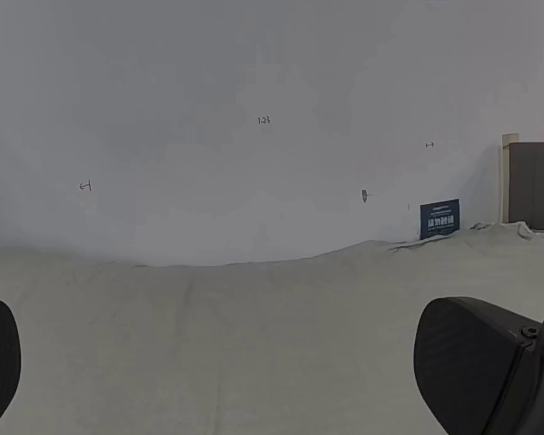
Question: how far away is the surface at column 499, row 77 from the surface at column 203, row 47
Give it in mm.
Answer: About 1188 mm

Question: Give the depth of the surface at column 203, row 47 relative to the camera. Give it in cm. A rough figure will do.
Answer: About 108 cm

